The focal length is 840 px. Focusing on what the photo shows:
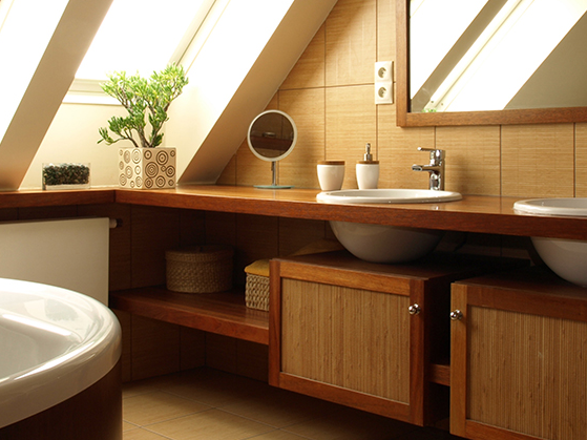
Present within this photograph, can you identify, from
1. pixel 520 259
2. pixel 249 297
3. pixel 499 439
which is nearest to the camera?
pixel 499 439

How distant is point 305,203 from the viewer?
2.53 m

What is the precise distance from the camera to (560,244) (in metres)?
2.04

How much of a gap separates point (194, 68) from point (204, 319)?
1.13 m

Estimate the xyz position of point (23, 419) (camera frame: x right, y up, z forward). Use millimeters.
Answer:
(-370, -274, 1141)

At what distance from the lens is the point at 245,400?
10.8 feet

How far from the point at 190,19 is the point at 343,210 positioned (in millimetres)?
1467

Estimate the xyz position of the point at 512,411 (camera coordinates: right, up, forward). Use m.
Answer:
(0.53, -0.46, 2.06)

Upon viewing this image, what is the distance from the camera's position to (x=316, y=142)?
10.9ft

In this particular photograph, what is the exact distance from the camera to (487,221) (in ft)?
6.83

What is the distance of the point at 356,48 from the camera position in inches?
124

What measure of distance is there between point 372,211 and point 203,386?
1.50 meters

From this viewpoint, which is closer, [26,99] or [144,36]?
[26,99]

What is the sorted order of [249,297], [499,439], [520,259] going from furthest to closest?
1. [249,297]
2. [520,259]
3. [499,439]

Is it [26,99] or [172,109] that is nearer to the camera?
[26,99]

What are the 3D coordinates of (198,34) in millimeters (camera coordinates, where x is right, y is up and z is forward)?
(-398, 782, 3556)

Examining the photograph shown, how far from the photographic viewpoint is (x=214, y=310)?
10.2ft

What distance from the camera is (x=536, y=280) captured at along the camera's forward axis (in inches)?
85.4

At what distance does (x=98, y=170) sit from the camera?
3.57 m

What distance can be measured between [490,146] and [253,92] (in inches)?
41.4

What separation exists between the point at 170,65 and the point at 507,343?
76.0 inches

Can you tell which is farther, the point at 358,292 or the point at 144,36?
the point at 144,36

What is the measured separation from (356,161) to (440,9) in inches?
24.6
